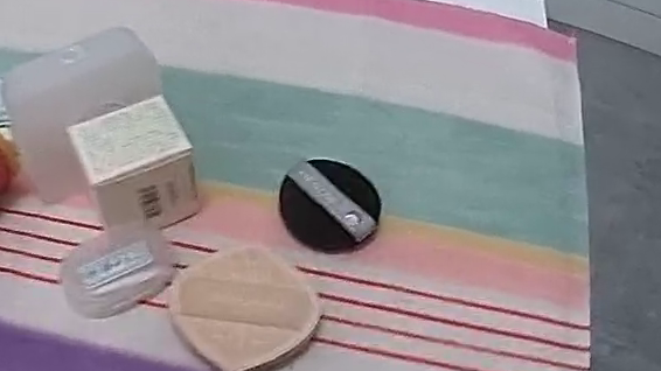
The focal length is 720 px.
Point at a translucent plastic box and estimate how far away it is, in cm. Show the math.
Position in the image: (81, 105)
Edge pixels: (13, 144), (160, 78)
Size in the image = √((160 − 13)² + (144 − 78)²) = 161 px
Real size ≈ 8.2 cm
Distance from the camera = focal length × real size / size in the image = 720 × 8.2 / 161 = 36.7 cm
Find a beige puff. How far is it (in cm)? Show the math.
Position in the image: (244, 312)
Edge pixels: (185, 343), (305, 276)
Size in the image = √((305 − 185)² + (343 − 276)²) = 137 px
Real size ≈ 6.5 cm
Distance from the camera = focal length × real size / size in the image = 720 × 6.5 / 137 = 34.2 cm
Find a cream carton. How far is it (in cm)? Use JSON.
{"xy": [136, 172], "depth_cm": 33.6}
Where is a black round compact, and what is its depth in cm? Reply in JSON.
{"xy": [332, 204], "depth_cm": 36.3}
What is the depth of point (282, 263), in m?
0.344
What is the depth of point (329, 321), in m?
0.345
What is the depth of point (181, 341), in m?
0.342
